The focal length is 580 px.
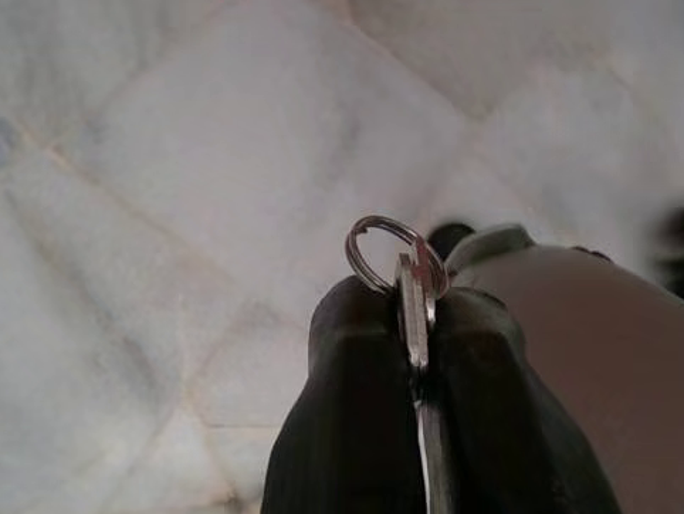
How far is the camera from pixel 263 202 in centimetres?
60.3

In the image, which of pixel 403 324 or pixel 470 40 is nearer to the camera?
pixel 403 324

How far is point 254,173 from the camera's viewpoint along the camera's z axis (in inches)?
23.67

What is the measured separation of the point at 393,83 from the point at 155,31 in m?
0.246

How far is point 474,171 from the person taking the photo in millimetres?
585

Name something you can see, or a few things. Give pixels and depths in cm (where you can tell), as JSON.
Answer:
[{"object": "pale marble floor", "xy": [119, 217], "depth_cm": 61.6}, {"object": "ring", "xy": [386, 250]}, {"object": "key", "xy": [413, 305], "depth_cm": 8.2}]

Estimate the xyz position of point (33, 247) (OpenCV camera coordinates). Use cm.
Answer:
(-32.8, -1.0, 62.8)

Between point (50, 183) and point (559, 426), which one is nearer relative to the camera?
point (559, 426)

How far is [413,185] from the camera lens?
590mm

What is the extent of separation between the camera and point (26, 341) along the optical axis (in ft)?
2.095

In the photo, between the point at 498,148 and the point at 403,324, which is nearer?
the point at 403,324

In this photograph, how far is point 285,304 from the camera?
60.9 centimetres

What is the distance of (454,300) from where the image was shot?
0.084 metres

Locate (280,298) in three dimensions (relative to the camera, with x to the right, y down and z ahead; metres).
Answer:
(-0.064, 0.044, 0.609)

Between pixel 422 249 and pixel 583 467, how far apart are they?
48 mm

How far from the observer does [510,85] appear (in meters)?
0.577

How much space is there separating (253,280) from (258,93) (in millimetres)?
191

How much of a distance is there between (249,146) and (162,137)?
0.090m
